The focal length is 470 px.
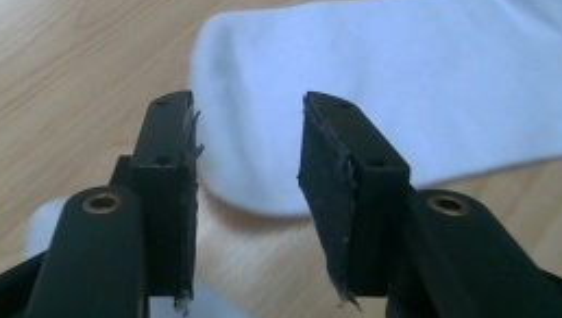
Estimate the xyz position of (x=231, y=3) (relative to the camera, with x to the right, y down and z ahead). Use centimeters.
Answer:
(-2.0, -6.3, 18.6)

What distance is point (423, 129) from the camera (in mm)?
173

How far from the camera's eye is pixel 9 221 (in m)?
0.140

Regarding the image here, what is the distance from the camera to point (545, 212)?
6.52 inches

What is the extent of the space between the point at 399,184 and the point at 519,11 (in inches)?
6.12

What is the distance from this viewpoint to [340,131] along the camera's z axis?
94 millimetres

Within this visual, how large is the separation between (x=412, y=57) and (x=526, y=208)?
0.065m

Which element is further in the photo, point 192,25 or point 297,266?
point 192,25

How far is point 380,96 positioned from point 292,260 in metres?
0.068

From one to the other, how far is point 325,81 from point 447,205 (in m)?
0.101

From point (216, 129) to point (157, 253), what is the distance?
0.082 meters

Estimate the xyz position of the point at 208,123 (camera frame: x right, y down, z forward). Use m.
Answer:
(-0.025, -0.012, 0.160)

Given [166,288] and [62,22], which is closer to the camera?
[166,288]

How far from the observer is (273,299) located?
142 millimetres

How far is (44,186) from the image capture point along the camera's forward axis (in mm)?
146

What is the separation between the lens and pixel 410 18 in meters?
0.194

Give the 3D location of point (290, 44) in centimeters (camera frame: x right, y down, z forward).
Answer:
(0.3, -4.4, 18.1)

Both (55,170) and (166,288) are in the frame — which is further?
(55,170)

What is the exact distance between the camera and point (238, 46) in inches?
6.98

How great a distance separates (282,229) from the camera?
0.497 feet

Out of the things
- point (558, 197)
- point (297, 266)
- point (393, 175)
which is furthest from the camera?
point (558, 197)

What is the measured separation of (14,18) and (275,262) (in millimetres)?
138

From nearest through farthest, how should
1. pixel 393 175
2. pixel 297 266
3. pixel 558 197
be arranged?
pixel 393 175
pixel 297 266
pixel 558 197
